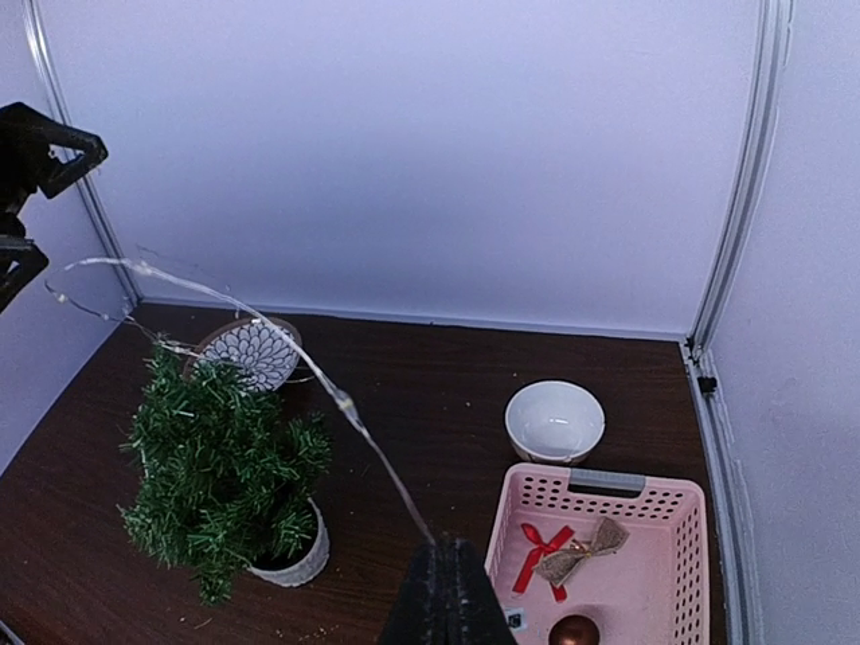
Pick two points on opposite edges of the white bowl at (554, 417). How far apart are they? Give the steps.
Real size ≈ 11.7 cm
Opposite edges: (505, 422), (604, 422)
Size in pixels = 604 − 505 = 99 px
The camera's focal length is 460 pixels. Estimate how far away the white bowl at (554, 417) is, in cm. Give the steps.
Depth = focal length × real size / size in pixels = 460 × 11.7 / 99 = 54.4 cm
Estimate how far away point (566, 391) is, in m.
0.546
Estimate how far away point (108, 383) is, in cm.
69.3
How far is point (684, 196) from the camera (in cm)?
56.5
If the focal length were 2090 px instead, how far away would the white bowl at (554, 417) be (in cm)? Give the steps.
Depth = focal length × real size / size in pixels = 2090 × 11.7 / 99 = 247.0 cm
